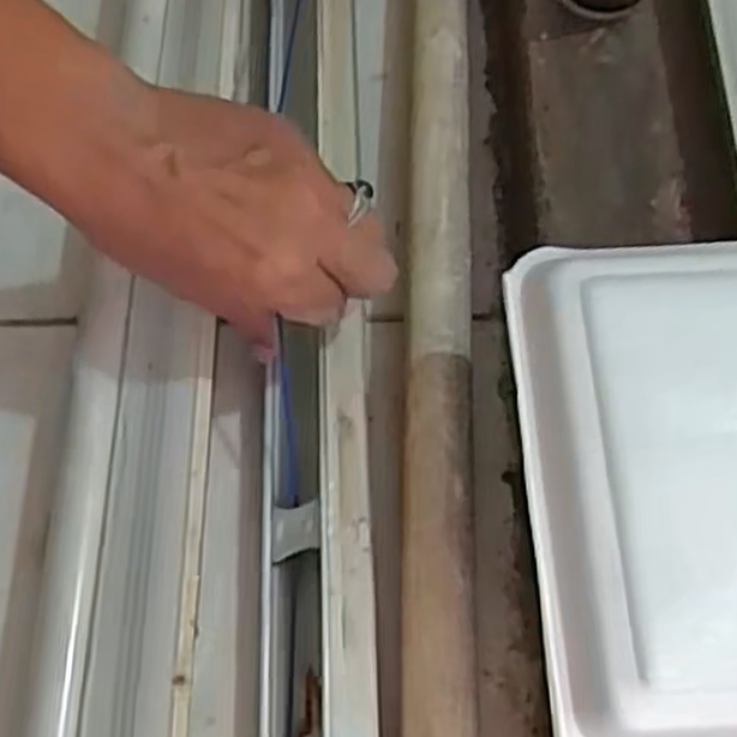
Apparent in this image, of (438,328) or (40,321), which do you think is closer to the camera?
(438,328)

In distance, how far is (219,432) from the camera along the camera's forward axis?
1.504 feet

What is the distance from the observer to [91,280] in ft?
1.577

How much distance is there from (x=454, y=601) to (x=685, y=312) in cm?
14.5

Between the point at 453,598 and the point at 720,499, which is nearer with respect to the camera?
the point at 720,499

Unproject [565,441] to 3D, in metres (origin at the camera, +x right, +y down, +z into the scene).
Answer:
(0.065, 0.024, 0.311)

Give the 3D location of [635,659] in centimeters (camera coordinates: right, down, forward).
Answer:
(7.9, 8.7, 28.0)

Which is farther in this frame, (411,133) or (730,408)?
(411,133)

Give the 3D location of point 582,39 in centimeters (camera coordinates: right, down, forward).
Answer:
(11.0, -16.9, 48.9)

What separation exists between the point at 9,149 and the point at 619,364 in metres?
0.216

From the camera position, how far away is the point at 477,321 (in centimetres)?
46.4

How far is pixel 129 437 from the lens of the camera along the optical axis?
0.411 meters

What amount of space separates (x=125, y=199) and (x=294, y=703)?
20.6cm

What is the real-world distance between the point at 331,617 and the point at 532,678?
0.091 m

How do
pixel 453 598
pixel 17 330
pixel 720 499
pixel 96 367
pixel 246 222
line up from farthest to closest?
pixel 17 330 → pixel 96 367 → pixel 453 598 → pixel 246 222 → pixel 720 499

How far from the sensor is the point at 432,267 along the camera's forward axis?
44.0 cm

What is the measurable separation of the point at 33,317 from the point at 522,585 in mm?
273

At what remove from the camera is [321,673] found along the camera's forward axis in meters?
0.376

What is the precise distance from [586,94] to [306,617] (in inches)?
11.28

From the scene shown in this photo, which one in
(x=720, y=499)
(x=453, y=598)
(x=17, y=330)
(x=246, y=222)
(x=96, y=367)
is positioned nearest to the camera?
(x=720, y=499)

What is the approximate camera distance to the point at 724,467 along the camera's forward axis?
297mm

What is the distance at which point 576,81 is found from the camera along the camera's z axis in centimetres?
48.1

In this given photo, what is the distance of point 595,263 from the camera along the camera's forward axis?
332 mm
